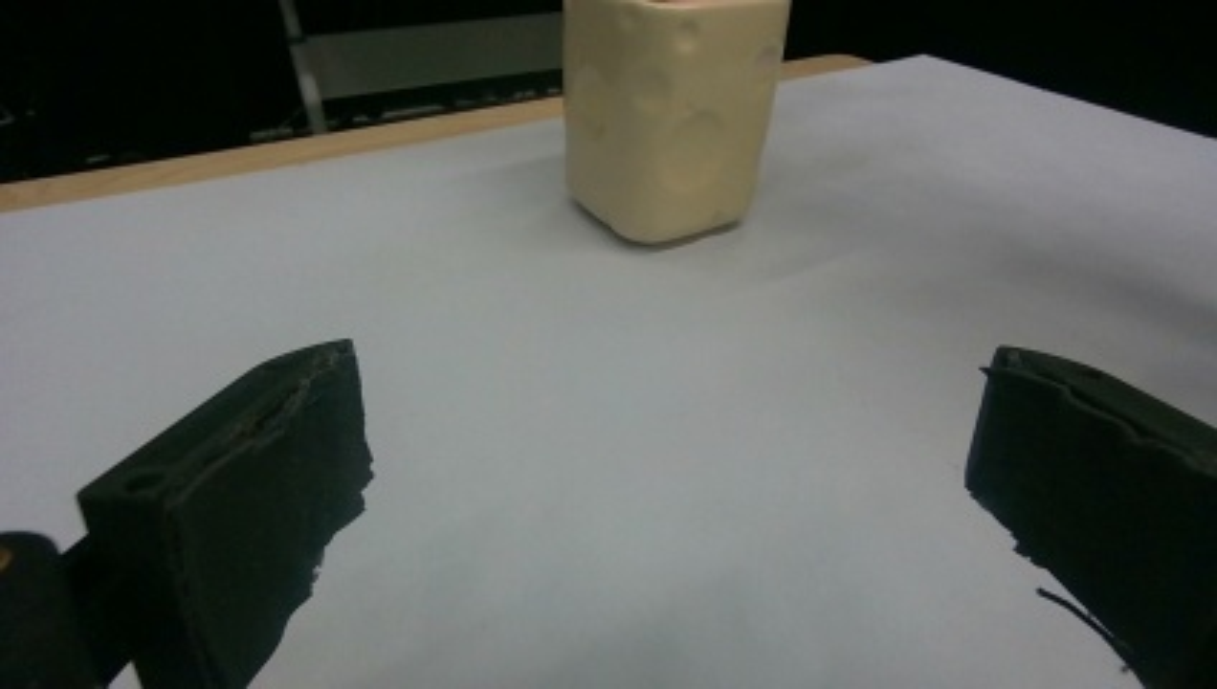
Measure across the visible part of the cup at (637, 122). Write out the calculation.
Physical size ≈ 10.0 cm
Edges: (564, 122), (767, 122)
Size in pixels = 767 − 564 = 203 px
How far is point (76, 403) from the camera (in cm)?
21.8
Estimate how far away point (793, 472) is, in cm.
20.6
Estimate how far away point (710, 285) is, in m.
0.290
